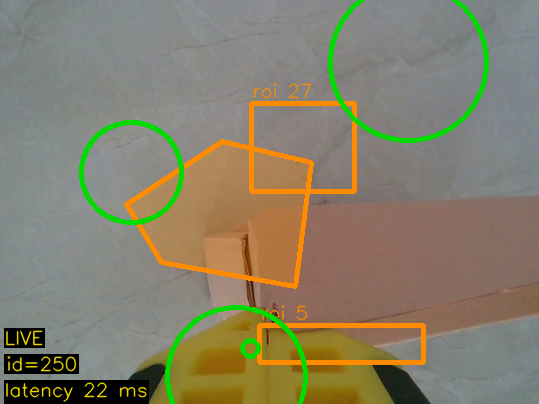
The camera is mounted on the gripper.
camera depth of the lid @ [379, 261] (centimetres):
9
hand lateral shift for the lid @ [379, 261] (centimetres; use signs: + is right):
3
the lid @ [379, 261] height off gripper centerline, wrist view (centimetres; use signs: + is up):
2
